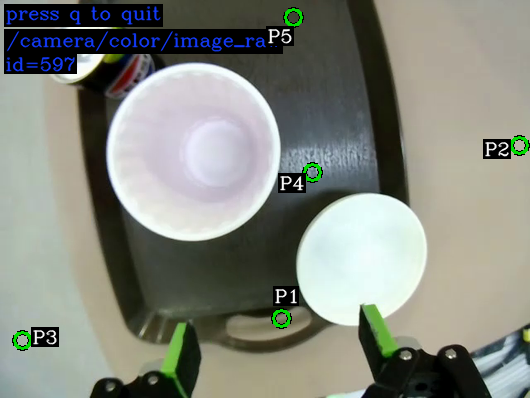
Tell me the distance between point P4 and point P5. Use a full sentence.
The vector from point P4 to point P5 has a length of 14.9 cm.
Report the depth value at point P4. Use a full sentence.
The distance between the lens and point P4 is 26.7 cm.
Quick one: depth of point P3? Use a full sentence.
From the lens, point P3 is about 29.6 cm away.
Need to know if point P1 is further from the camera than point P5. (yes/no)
Yes
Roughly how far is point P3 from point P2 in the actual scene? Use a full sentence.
The estimated distance from point P2 to point P3 is 71.3 cm.
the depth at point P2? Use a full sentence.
Point P2 sits 26.8 cm from the camera.
